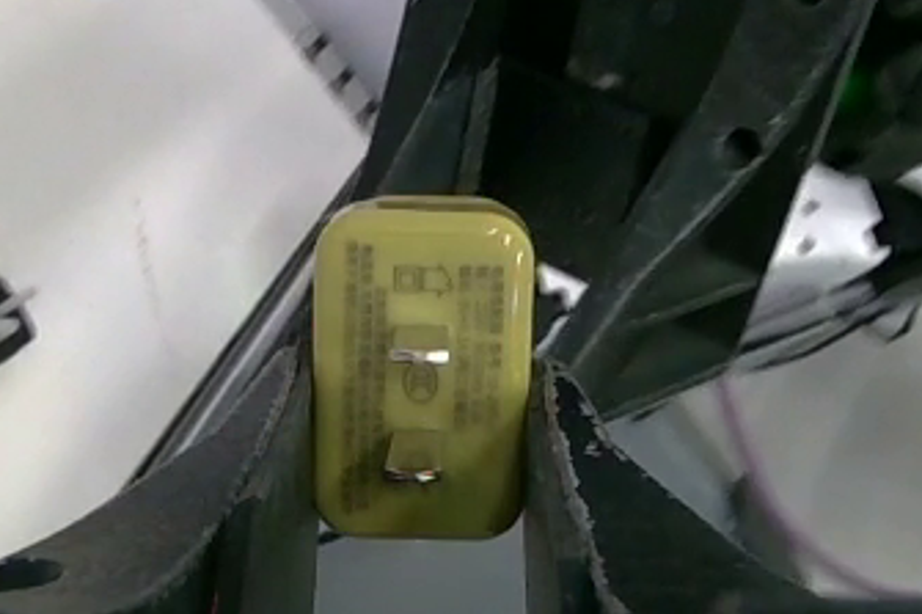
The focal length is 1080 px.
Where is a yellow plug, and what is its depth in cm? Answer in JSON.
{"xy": [422, 340], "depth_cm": 13.0}
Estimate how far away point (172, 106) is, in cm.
60.5
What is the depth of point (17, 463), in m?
0.438
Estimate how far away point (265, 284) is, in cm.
60.6
